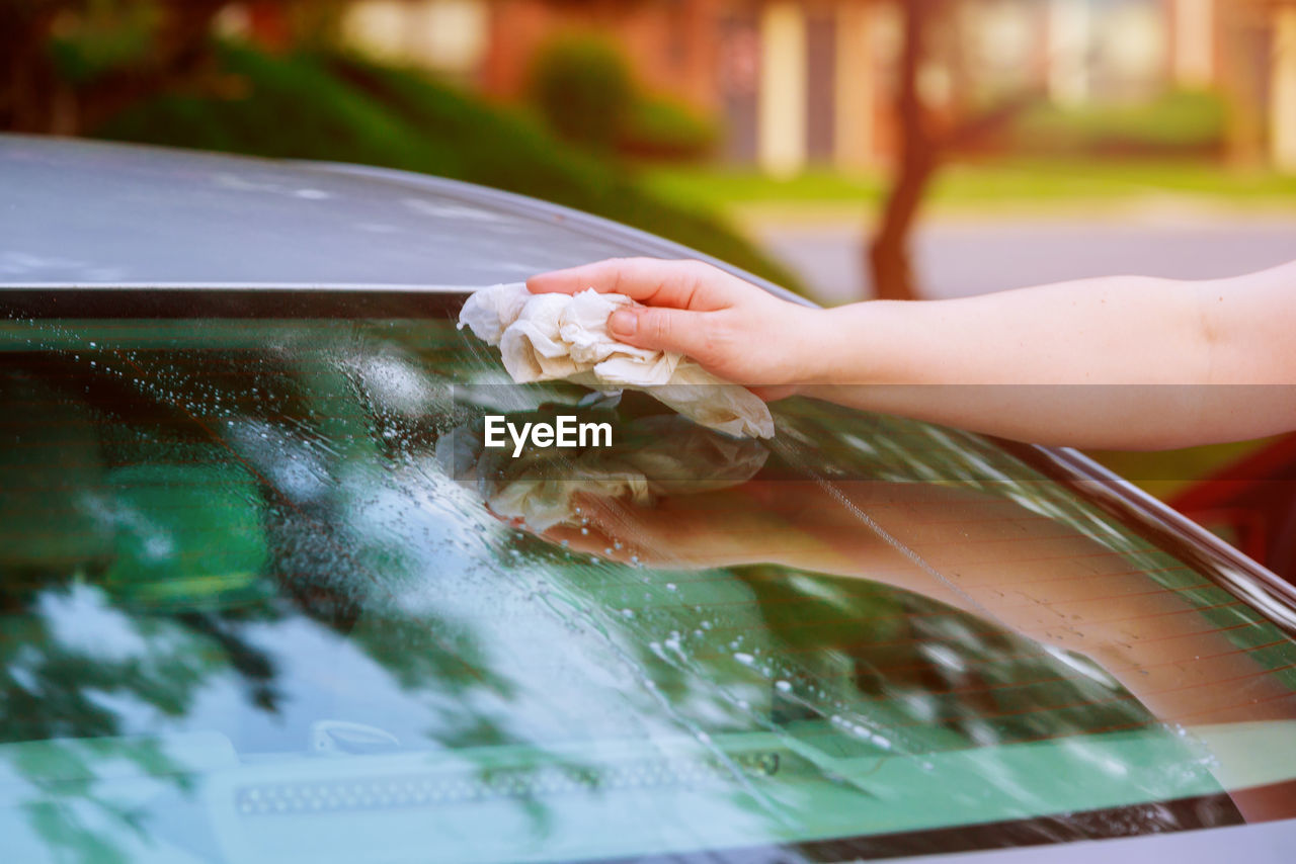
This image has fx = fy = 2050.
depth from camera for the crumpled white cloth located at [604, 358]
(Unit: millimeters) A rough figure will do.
roughly 1110 mm
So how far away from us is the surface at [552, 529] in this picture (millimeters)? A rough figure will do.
roughly 1097 mm
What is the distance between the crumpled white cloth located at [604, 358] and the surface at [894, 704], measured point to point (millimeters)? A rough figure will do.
roughly 242 mm
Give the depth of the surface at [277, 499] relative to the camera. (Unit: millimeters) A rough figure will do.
roughly 1082 mm
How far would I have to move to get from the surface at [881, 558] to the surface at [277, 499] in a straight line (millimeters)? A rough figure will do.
roughly 331 mm
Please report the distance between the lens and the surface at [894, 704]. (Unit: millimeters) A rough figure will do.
roughly 1052 mm
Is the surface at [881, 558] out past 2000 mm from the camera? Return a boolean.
false
